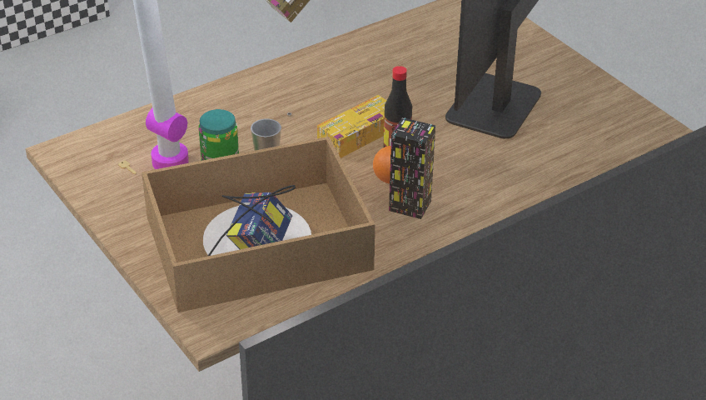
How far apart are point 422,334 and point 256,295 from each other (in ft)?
1.15

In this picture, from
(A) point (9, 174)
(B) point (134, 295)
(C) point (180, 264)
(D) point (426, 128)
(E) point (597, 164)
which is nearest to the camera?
(C) point (180, 264)

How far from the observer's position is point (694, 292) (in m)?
3.01

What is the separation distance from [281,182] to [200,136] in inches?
7.88

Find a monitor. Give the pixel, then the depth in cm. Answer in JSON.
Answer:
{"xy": [476, 52], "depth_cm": 283.5}

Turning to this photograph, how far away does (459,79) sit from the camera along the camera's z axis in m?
2.78

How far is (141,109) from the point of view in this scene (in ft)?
10.12

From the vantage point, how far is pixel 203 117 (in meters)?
2.84

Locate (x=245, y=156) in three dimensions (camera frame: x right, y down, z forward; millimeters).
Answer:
(-224, -91, 2758)

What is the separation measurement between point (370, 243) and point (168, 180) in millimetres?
448

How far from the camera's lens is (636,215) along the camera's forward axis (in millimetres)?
2683

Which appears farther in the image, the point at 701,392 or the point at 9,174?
the point at 9,174

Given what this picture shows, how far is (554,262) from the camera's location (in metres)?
2.60

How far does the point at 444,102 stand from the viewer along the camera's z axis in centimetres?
311.3

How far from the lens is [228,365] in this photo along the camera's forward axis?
360.2cm

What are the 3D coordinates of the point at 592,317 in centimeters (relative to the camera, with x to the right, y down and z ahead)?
(50.4, 24.6, 280.2)

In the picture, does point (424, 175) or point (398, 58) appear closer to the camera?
point (424, 175)

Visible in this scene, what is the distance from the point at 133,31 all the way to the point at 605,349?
2.58m
